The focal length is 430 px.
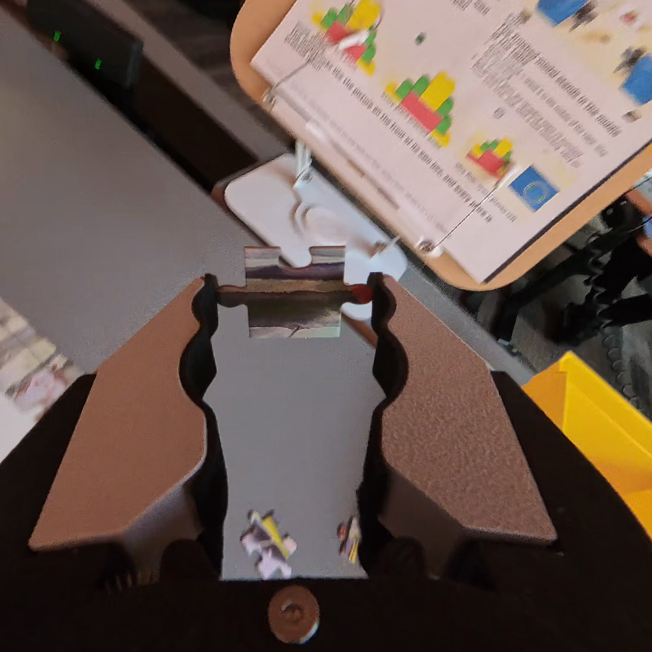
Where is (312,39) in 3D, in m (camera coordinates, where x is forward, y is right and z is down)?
(0.360, -0.013, -0.244)

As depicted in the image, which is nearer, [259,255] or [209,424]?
[209,424]

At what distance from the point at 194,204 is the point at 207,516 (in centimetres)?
43.1

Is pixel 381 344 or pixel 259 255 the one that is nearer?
pixel 381 344

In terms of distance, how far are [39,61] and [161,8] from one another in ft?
6.563

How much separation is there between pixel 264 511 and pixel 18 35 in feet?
1.830

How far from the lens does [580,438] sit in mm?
535

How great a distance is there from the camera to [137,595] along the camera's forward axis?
0.051m

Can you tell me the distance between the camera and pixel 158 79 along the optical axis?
529 millimetres

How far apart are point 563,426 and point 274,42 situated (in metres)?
0.429

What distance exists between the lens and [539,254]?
1.224 feet

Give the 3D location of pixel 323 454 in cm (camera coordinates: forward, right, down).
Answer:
(38.4, -0.4, 11.3)

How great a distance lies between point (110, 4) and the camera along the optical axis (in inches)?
22.09

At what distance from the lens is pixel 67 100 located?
1.424ft

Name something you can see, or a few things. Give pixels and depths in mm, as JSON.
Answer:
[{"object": "grey table", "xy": [22, 181], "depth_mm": 361}]

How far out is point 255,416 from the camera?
1.203 feet

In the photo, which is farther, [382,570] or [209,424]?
[209,424]

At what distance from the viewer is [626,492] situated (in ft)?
1.813
